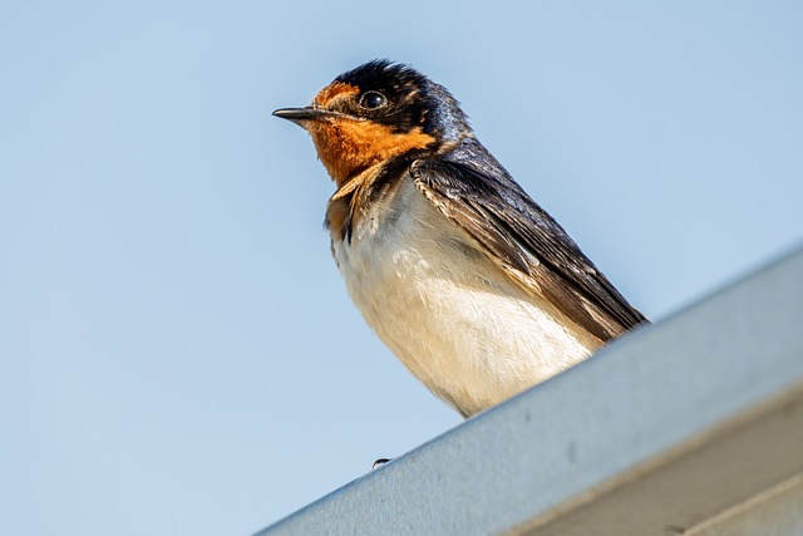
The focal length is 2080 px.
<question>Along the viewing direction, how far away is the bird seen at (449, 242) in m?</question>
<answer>0.363 meters, roughly.</answer>
